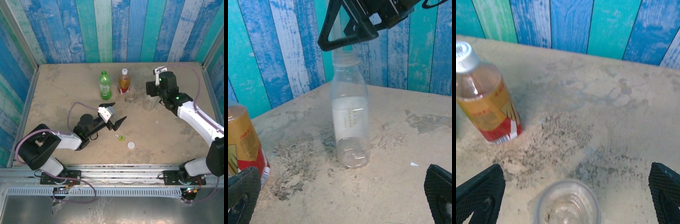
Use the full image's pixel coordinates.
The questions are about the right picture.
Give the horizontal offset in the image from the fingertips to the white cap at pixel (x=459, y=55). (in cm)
left: 12
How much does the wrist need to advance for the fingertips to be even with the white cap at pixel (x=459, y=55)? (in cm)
12
